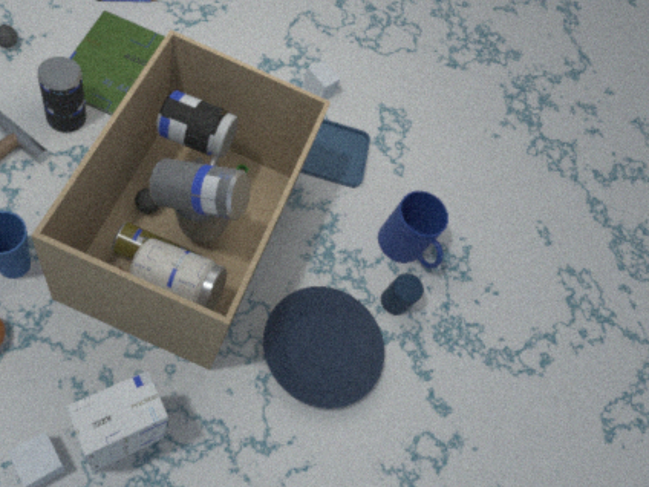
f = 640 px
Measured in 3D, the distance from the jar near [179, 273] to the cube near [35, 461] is 30.1 cm.
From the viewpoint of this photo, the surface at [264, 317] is 101.4 cm away.
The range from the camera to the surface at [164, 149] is 109.4 cm.
